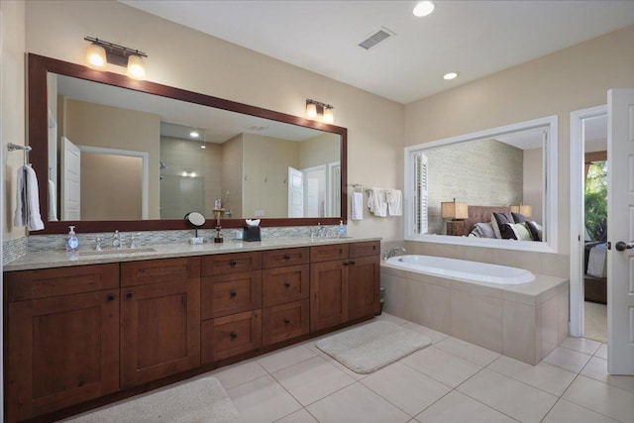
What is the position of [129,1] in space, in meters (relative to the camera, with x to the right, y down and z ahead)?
(-1.44, -1.61, 2.25)

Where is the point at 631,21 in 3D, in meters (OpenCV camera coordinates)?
(2.62, -1.59, 2.46)

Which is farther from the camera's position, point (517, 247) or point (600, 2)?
point (517, 247)

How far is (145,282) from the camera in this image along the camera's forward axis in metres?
1.84

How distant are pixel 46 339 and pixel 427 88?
14.1 feet

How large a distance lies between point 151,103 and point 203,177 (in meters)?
0.71

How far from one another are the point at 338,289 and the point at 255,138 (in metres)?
1.71

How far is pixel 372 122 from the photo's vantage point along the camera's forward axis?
3.97 meters

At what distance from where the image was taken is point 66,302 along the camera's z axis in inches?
63.3

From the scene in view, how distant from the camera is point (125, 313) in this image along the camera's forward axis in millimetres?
1774

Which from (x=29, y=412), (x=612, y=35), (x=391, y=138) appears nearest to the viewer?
(x=29, y=412)

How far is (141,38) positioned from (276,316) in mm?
2494

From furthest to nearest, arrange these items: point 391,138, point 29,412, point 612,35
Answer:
point 391,138
point 612,35
point 29,412

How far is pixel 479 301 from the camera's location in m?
2.62

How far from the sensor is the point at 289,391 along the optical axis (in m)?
1.94

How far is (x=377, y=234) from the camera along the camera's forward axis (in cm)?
401

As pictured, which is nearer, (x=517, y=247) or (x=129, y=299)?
(x=129, y=299)

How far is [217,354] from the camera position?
2129 millimetres

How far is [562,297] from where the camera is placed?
106 inches

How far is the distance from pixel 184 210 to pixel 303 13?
6.26ft

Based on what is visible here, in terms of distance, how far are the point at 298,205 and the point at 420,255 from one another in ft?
6.59

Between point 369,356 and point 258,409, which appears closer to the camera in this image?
point 258,409

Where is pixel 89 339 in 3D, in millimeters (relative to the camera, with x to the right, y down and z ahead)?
(-1290, 725, 1670)
